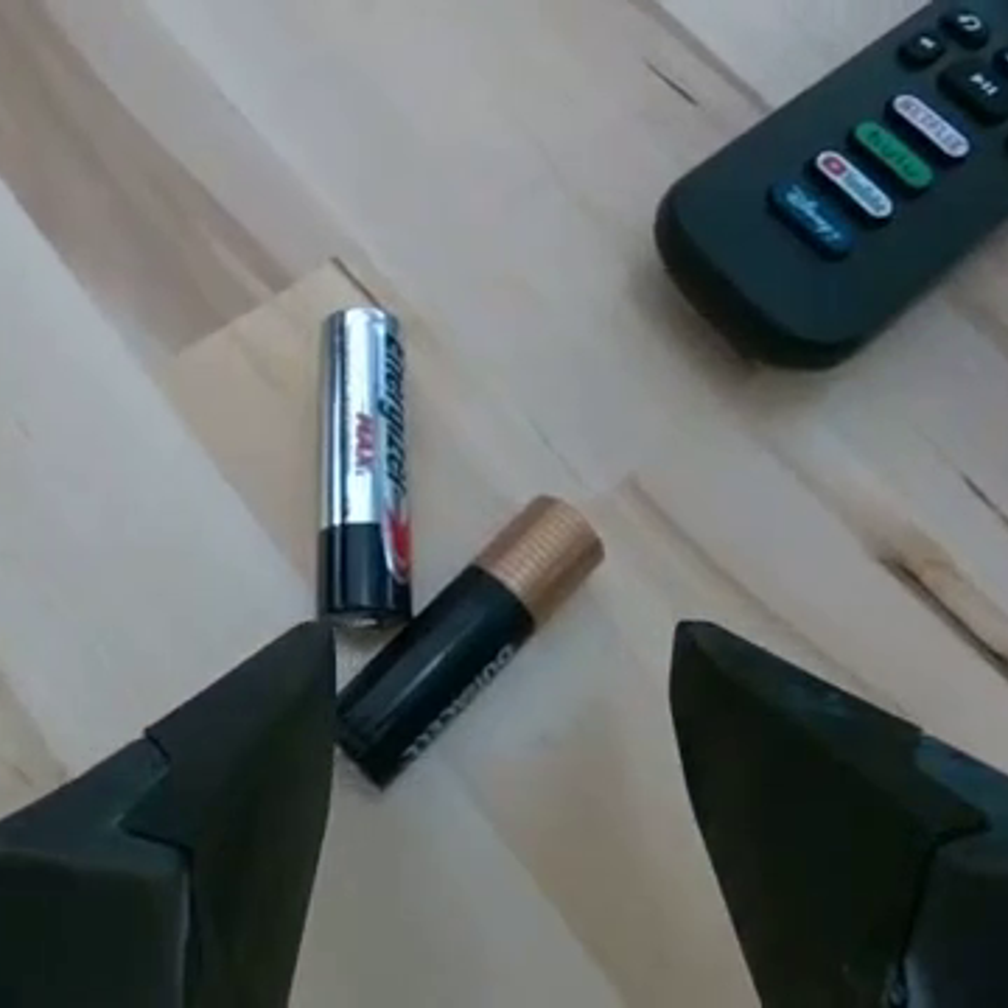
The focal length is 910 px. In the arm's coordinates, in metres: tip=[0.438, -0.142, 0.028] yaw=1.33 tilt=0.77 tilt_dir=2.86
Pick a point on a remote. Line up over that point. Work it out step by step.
Remote: pixel (919, 172)
Going straight down, the gripper lands at: (484, 700)
Offset right in the image: about 0.073 m
Offset up in the image: about 0.085 m
Image right, in the arm's axes = (cos(yaw), sin(yaw)) = (cos(1.33), sin(1.33)) = (0.238, 0.971)
Image up, in the arm's axes = (-sin(yaw), cos(yaw)) = (-0.971, 0.238)
Move = offset right * image right + offset up * image up = 0.073 * (0.238, 0.971) + 0.085 * (-0.971, 0.238) = (-0.065, 0.091) m
Target = tip + move = (0.438, -0.142) + (-0.065, 0.091) = (0.373, -0.051) m
Length of the move = sqrt((-0.065)^2 + 0.091^2) = 0.112 m
Lined up already (within 0.02 m)? 0.112 >= 0.02, so no
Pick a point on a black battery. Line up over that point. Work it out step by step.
Black battery: pixel (469, 642)
Going straight down, the gripper lands at: (484, 700)
Offset right in the image: about -0.003 m
Offset up in the image: about 0.008 m
Image right, in the arm's axes = (cos(yaw), sin(yaw)) = (cos(1.33), sin(1.33)) = (0.238, 0.971)
Image up, in the arm's axes = (-sin(yaw), cos(yaw)) = (-0.971, 0.238)
Move = offset right * image right + offset up * image up = -0.003 * (0.238, 0.971) + 0.008 * (-0.971, 0.238) = (-0.008, -0.001) m
Target = tip + move = (0.438, -0.142) + (-0.008, -0.001) = (0.430, -0.143) m
Length of the move = sqrt((-0.008)^2 + (-0.001)^2) = 0.008 m
Lined up already (within 0.02 m)? 0.008 < 0.02, so yes
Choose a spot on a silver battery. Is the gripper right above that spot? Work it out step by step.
Silver battery: pixel (365, 457)
Going straight down, the gripper lands at: (484, 700)
Offset right in the image: about -0.018 m
Offset up in the image: about 0.035 m
Image right, in the arm's axes = (cos(yaw), sin(yaw)) = (cos(1.33), sin(1.33)) = (0.238, 0.971)
Image up, in the arm's axes = (-sin(yaw), cos(yaw)) = (-0.971, 0.238)
Move = offset right * image right + offset up * image up = -0.018 * (0.238, 0.971) + 0.035 * (-0.971, 0.238) = (-0.038, -0.009) m
Target = tip + move = (0.438, -0.142) + (-0.038, -0.009) = (0.400, -0.151) m
Length of the move = sqrt((-0.038)^2 + (-0.009)^2) = 0.039 m
Lined up (within 0.02 m)? 0.039 >= 0.02, so no
